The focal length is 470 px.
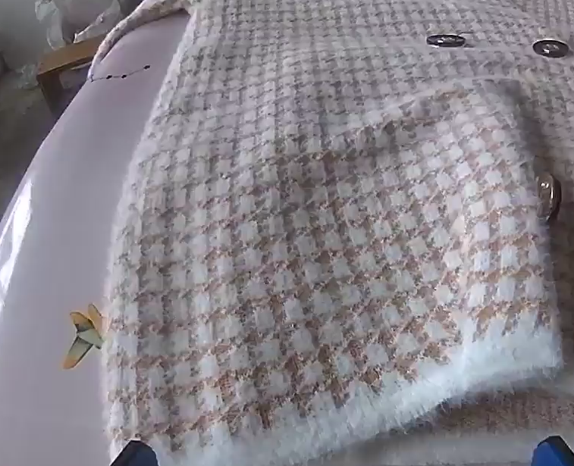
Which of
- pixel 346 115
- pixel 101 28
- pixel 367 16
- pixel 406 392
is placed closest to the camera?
pixel 406 392

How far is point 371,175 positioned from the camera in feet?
0.697

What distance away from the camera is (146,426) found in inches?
6.19

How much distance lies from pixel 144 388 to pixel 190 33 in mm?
269

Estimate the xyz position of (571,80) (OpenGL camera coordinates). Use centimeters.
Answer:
(18.4, 11.2, -26.0)

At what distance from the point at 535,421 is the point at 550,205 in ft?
0.299

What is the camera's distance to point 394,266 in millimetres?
185

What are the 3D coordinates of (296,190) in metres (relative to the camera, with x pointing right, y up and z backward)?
(0.004, 0.019, -0.208)

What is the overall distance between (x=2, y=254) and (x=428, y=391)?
0.245 m

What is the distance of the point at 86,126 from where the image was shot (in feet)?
0.979

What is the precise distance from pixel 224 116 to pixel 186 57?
82 millimetres

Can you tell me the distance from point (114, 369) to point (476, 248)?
150 mm

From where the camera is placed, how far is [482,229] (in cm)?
17.1

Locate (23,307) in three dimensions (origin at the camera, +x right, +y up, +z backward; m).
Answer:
(-0.140, -0.032, -0.216)

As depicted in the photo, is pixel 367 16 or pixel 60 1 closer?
pixel 367 16

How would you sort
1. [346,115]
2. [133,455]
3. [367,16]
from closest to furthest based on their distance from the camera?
1. [133,455]
2. [346,115]
3. [367,16]

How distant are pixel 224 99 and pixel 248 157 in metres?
0.066

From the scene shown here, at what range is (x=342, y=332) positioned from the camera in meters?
0.170

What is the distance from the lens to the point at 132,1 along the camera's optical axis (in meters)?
1.435

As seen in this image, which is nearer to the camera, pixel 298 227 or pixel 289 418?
pixel 289 418

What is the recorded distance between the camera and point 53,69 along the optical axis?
104.4cm

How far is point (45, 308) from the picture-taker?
21.2cm
